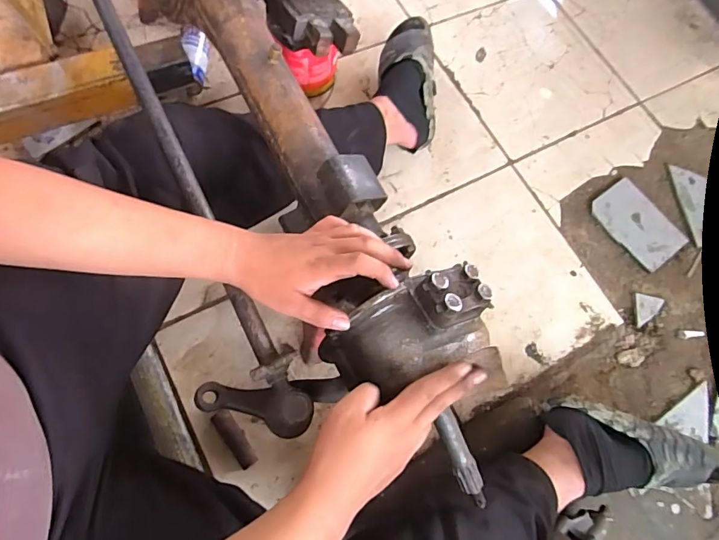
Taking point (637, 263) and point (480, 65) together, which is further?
point (480, 65)

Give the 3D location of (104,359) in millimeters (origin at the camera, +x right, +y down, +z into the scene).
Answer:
(-268, 95, 488)

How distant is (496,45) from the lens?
1068 mm

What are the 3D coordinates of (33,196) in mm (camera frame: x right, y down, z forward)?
(-281, -63, 399)

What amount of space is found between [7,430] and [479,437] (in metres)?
0.650

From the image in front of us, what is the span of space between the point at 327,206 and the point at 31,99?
0.538m

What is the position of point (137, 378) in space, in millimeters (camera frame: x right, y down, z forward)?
(-297, 144, 619)

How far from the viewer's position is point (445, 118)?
1.003m

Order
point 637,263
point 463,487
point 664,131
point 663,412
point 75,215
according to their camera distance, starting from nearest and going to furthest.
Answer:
point 75,215
point 463,487
point 663,412
point 637,263
point 664,131

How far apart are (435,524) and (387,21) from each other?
0.998 metres

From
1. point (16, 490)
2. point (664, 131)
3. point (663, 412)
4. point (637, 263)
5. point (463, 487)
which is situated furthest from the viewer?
point (664, 131)

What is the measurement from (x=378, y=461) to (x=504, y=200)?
0.686 metres

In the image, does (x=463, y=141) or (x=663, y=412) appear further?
(x=463, y=141)

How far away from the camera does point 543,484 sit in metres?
0.630

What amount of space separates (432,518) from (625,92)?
0.984 m

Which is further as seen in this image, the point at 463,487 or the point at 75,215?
the point at 463,487

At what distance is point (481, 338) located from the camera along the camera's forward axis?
0.487 metres

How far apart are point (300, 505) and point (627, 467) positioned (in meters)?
0.555

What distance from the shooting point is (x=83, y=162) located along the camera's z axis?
0.533 m

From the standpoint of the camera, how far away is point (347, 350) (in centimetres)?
49.8

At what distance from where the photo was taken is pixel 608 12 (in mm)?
1112

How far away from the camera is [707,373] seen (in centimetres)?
84.1

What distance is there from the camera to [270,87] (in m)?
0.597
